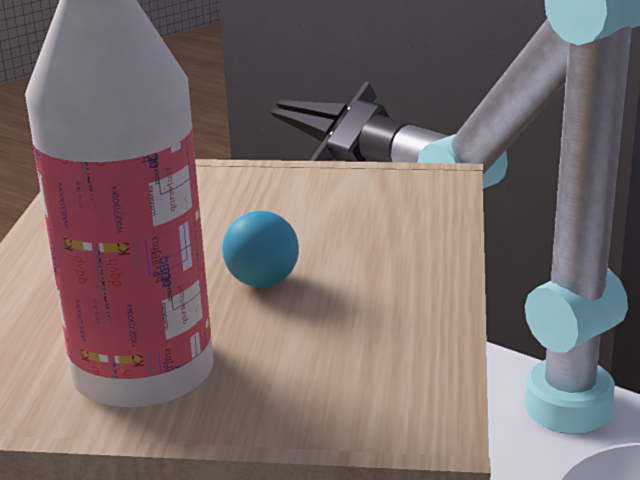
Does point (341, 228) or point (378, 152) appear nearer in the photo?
point (341, 228)

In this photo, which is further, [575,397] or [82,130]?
[575,397]

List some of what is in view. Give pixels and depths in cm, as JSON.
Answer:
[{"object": "ball", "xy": [260, 249], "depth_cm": 57.2}]

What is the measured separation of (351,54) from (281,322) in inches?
51.61

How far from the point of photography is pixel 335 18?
1821 mm

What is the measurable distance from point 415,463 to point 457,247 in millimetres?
189

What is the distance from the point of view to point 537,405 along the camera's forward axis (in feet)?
3.287

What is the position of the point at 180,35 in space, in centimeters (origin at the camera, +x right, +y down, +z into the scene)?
(-50.9, -74.6, 417.4)

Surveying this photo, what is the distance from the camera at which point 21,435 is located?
19.29 inches

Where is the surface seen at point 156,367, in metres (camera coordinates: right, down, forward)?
(-0.071, 0.056, 0.498)

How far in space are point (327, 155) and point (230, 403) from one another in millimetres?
701

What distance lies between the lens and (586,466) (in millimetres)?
909

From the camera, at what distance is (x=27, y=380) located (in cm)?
52.7

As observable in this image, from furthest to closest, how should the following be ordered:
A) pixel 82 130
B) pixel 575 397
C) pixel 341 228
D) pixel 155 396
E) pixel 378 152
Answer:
pixel 378 152, pixel 575 397, pixel 341 228, pixel 155 396, pixel 82 130

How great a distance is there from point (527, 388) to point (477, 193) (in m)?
0.374

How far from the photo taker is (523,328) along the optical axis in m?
1.835

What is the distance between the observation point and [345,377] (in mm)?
520

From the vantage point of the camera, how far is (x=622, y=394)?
1.049m
